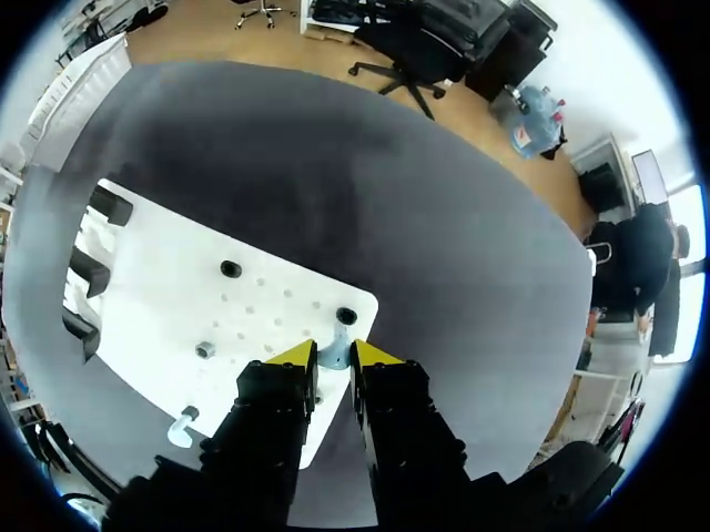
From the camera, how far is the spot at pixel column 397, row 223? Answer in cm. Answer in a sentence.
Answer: The range from the camera to the spot at pixel column 397, row 223 is 17.3 cm.
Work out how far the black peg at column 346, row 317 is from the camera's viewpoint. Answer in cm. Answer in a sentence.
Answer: The photo places the black peg at column 346, row 317 at a depth of 14.5 cm.
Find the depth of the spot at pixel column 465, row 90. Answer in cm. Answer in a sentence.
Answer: The spot at pixel column 465, row 90 is at a depth of 123.5 cm.
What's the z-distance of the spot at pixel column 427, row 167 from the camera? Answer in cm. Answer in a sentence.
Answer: The depth of the spot at pixel column 427, row 167 is 18.5 cm.
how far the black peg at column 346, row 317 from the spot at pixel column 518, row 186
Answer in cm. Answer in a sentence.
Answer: The Euclidean distance from the black peg at column 346, row 317 to the spot at pixel column 518, row 186 measures 24.0 cm.
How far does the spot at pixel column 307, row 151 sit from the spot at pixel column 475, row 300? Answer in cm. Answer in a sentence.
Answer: The Euclidean distance from the spot at pixel column 475, row 300 to the spot at pixel column 307, row 151 measures 18.5 cm.
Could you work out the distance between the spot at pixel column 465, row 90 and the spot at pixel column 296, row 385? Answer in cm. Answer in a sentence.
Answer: A string stretched from the spot at pixel column 465, row 90 to the spot at pixel column 296, row 385 would measure 197.8 cm.
